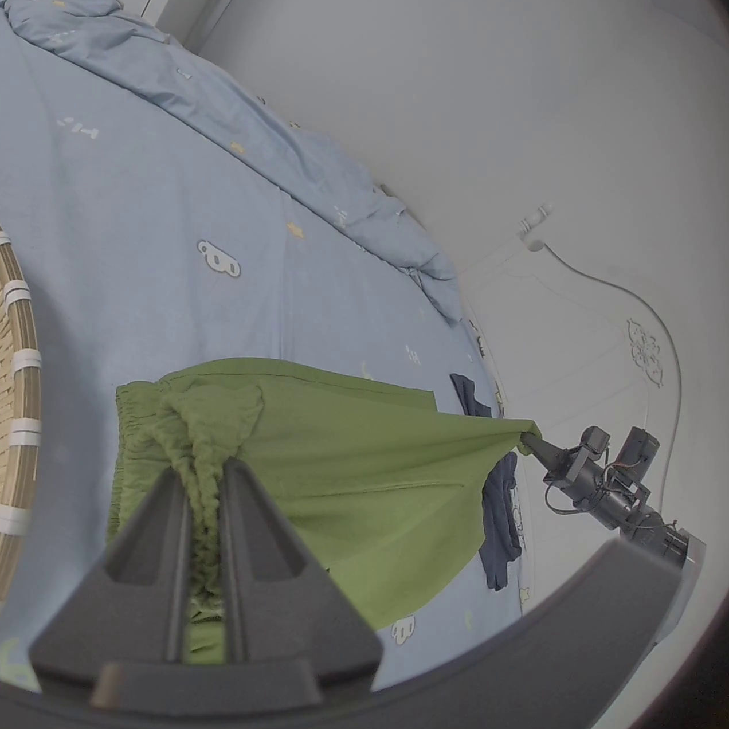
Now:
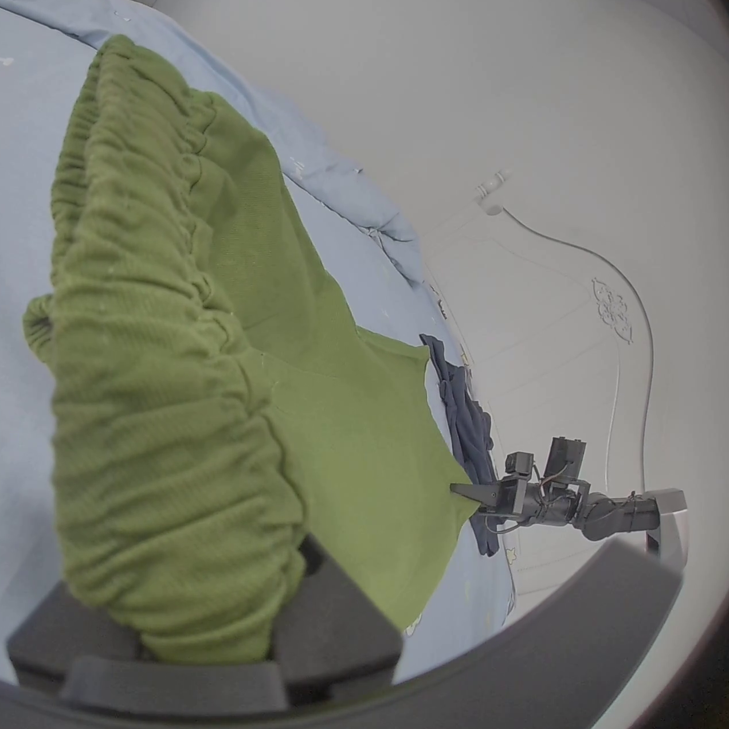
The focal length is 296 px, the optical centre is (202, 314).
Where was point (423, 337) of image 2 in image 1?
[453, 377]
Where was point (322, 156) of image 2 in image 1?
[365, 204]
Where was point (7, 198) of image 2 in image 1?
[118, 276]
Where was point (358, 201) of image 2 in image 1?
[398, 244]
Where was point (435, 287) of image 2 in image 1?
[475, 323]
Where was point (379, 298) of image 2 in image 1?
[411, 341]
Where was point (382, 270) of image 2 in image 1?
[418, 311]
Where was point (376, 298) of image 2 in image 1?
[408, 341]
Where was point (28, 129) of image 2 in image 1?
[124, 209]
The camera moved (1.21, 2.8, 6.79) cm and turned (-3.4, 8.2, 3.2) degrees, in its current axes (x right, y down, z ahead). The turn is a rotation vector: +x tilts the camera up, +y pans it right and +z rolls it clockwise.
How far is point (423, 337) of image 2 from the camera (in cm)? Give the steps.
Match in image 1: (453, 377)
Lens distortion: too large to triangulate
Depth ≈ 54.7 cm
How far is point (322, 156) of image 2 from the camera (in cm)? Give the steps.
Match in image 1: (365, 204)
Lens distortion: too large to triangulate
Depth ≈ 52.3 cm
